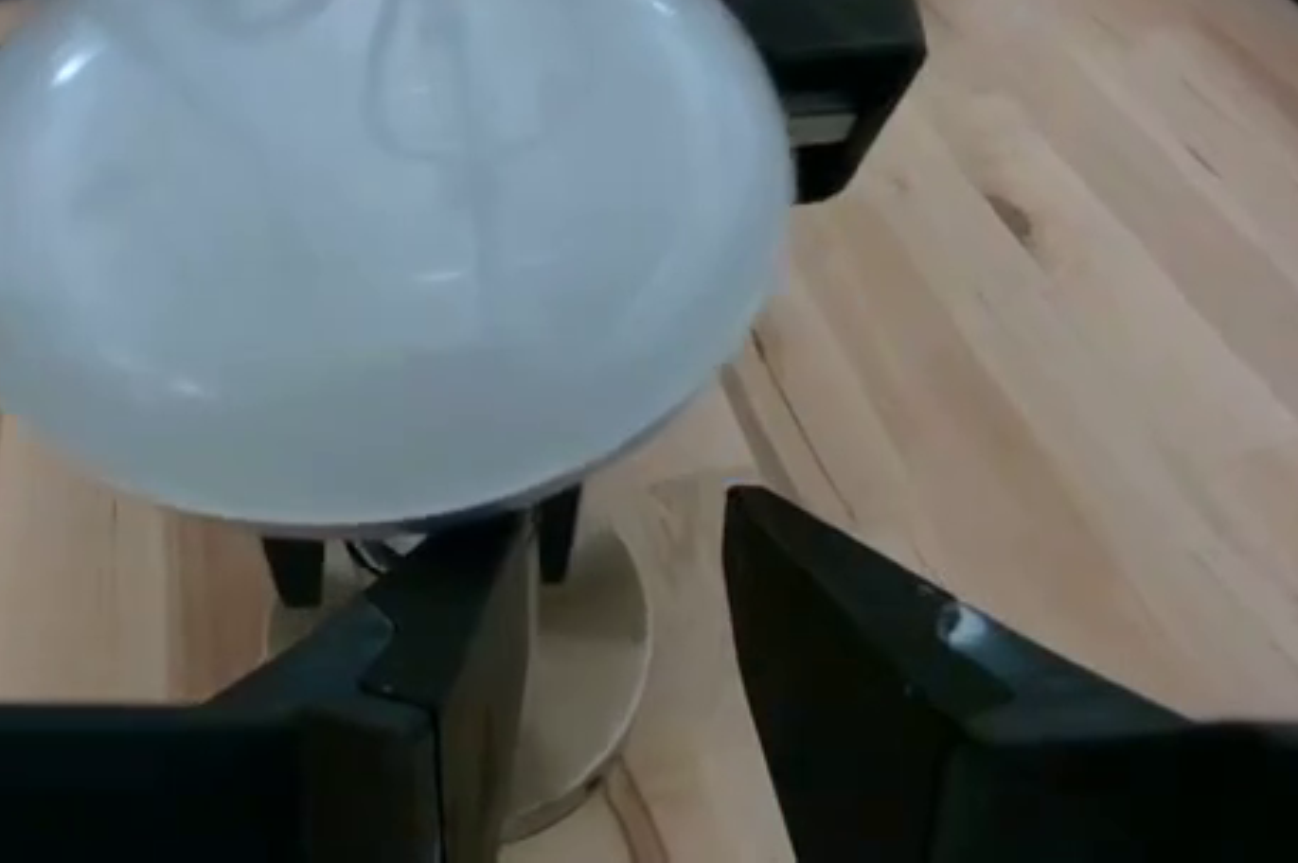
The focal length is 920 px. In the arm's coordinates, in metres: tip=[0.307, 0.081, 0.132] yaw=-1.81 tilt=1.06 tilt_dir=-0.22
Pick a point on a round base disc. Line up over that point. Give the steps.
Round base disc: at (592, 625)
Where the gripper would land: (611, 812)
Gap right in the picture ≈ -0.003 m
Gap up in the picture ≈ 0.037 m
Picture right, in the arm's axes = (cos(yaw), sin(yaw)) = (cos(-1.81), sin(-1.81)) = (-0.237, -0.972)
Picture up, in the arm's axes = (-sin(yaw), cos(yaw)) = (0.972, -0.237)
Move = gap right × picture right + gap up × picture up = -0.003 × (-0.237, -0.972) + 0.037 × (0.972, -0.237) = (0.037, -0.006) m
Goal = tip + move = (0.307, 0.081) + (0.037, -0.006) = (0.344, 0.075) m
Length of the move = √(0.037² + (-0.006)²) = 0.037 m
Already lined up (within 0.02 m)? 0.037 ≥ 0.02, so no
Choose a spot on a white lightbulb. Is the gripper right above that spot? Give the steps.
White lightbulb: at (359, 208)
Where the gripper would land: (611, 812)
Gap right in the picture ≈ -0.027 m
Gap up in the picture ≈ 0.012 m
Picture right, in the arm's axes = (cos(yaw), sin(yaw)) = (cos(-1.81), sin(-1.81)) = (-0.237, -0.972)
Picture up, in the arm's axes = (-sin(yaw), cos(yaw)) = (0.972, -0.237)
Move = gap right × picture right + gap up × picture up = -0.027 × (-0.237, -0.972) + 0.012 × (0.972, -0.237) = (0.018, 0.023) m
Goal = tip + move = (0.307, 0.081) + (0.018, 0.023) = (0.325, 0.104) m
Length of the move = √(0.018² + 0.023²) = 0.029 m
Lined up (within 0.02 m)? 0.029 ≥ 0.02, so no
